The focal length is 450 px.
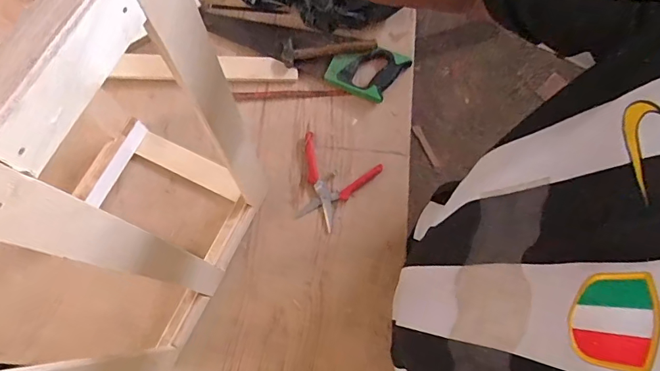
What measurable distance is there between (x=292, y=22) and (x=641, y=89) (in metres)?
0.776

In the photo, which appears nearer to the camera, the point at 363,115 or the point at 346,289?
the point at 346,289

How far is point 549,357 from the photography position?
277 mm

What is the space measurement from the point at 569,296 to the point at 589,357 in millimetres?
39

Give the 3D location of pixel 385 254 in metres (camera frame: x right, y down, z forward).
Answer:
(0.101, 0.125, 0.813)

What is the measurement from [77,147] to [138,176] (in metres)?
0.164

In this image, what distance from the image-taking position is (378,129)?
2.844 feet

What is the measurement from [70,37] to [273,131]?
2.043 ft

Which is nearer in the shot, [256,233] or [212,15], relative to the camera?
[256,233]

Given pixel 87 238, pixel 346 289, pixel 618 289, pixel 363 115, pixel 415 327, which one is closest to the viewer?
pixel 618 289

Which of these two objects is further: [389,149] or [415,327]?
[389,149]

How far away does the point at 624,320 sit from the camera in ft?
0.788

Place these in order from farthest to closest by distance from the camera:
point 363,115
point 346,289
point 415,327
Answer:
point 363,115 > point 346,289 > point 415,327

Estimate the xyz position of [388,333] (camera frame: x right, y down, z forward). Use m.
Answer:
(0.101, 0.253, 0.763)

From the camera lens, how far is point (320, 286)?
30.80 inches

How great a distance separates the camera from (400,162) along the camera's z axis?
2.793 feet

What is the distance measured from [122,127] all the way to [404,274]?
0.576m

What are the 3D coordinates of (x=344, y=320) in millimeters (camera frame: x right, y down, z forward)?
(24, 232, 767)

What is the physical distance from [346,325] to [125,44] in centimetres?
60.3

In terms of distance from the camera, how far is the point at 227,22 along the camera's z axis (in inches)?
37.58

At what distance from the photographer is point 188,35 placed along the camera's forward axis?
35.2cm

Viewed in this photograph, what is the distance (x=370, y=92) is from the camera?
87.1cm

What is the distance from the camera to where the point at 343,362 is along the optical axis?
739 mm
